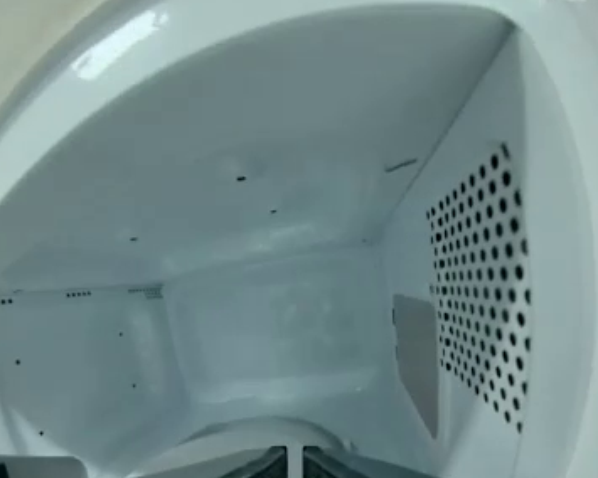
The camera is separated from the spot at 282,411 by 23.7 cm.
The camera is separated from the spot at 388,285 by 22.0 cm.
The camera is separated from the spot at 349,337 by 27.4 cm.
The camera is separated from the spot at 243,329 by 30.0 cm.
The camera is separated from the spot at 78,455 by 12.9 cm.
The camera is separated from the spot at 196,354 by 30.3 cm.
